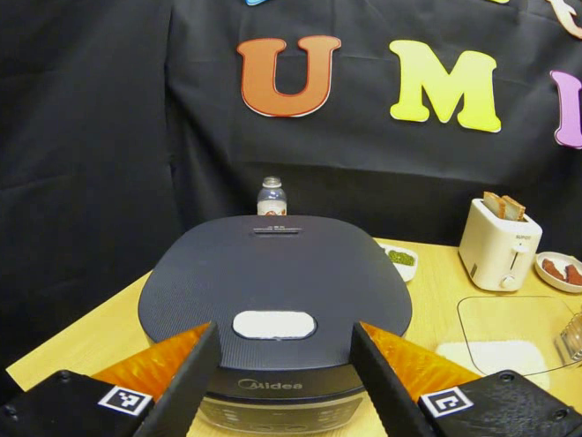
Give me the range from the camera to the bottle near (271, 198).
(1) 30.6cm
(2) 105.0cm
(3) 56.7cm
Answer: 3
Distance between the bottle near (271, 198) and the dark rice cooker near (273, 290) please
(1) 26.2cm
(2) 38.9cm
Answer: 2
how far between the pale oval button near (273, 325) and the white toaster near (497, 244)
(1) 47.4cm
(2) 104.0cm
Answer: 1
